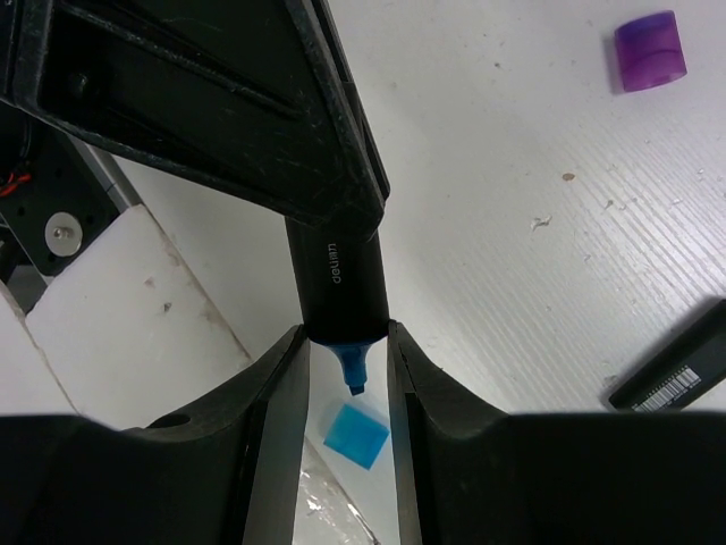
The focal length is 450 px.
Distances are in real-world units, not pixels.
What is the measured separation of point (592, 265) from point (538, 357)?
2.18 inches

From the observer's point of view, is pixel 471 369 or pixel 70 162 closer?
pixel 471 369

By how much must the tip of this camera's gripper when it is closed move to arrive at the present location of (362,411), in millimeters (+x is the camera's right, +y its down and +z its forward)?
(4, 60, 111)

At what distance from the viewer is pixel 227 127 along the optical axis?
0.338ft

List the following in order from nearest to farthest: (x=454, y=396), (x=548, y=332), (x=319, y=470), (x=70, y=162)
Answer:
1. (x=454, y=396)
2. (x=548, y=332)
3. (x=319, y=470)
4. (x=70, y=162)

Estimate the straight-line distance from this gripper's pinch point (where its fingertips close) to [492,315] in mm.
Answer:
119

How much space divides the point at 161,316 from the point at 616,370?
0.268 metres

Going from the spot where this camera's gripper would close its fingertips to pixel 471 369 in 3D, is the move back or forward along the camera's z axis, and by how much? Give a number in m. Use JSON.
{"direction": "forward", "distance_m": 0.096}

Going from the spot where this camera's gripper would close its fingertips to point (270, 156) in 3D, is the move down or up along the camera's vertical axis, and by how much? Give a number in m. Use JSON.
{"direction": "up", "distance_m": 0.048}

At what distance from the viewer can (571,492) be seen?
0.099 feet

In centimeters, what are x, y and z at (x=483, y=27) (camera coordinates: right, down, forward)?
(6.4, -13.3, 23.8)

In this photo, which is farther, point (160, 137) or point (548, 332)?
point (548, 332)

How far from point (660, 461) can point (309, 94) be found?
9.4 cm

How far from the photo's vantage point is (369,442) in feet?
0.821

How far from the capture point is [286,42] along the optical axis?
0.096 m

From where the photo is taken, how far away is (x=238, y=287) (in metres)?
0.275

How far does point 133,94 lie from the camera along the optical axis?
99 millimetres

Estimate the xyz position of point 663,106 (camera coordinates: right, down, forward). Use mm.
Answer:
(148, -84, 220)

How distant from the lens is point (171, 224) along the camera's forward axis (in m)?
0.285

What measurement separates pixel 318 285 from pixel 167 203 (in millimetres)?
193

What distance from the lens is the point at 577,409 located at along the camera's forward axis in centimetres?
23.4

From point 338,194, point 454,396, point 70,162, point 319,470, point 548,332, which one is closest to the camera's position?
point 454,396

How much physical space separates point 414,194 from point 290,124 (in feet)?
0.503

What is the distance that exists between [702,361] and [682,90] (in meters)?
0.132

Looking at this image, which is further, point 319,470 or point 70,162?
point 70,162

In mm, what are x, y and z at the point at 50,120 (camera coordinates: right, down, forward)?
(-65, -32, 92)

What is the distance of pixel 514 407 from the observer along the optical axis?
0.241 meters
